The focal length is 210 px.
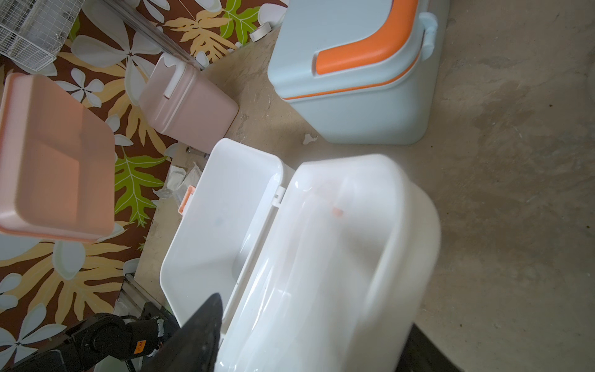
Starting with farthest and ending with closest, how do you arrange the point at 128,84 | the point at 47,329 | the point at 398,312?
the point at 128,84 > the point at 47,329 > the point at 398,312

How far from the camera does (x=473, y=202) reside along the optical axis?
0.732 ft

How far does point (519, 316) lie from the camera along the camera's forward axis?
0.183m

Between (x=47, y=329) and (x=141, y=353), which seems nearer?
(x=141, y=353)

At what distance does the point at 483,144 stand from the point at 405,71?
0.470 ft

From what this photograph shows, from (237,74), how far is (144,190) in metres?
0.480

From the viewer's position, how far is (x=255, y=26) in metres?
0.623

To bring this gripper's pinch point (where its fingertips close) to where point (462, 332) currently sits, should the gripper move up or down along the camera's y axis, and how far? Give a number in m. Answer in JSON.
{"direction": "down", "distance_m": 0.082}

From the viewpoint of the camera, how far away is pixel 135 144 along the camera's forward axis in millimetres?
689

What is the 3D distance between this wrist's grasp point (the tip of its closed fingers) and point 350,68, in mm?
173

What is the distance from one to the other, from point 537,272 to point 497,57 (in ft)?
0.736

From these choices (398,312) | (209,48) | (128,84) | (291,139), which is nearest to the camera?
(398,312)

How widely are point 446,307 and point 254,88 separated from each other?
1.794 feet

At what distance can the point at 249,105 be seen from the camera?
531 millimetres

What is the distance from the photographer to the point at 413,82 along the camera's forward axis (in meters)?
0.185

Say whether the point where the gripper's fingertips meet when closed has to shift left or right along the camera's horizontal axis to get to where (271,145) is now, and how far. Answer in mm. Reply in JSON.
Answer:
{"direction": "left", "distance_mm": 50}

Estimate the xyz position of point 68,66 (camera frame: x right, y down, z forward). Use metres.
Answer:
(-0.616, -0.299, 0.564)

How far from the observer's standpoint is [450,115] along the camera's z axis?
25.9cm

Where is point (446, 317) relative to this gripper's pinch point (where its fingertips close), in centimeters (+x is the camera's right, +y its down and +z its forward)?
(15.2, 7.4, 11.6)

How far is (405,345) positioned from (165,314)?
58.9 centimetres

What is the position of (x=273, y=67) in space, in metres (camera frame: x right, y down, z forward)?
(-0.024, -0.122, 0.232)

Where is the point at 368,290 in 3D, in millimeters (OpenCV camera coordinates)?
(22, 30, 64)

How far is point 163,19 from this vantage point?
2.191 ft

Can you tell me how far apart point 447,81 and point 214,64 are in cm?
71.9

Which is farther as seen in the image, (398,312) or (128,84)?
(128,84)

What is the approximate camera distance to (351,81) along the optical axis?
7.36 inches

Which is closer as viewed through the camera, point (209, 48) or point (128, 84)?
point (128, 84)
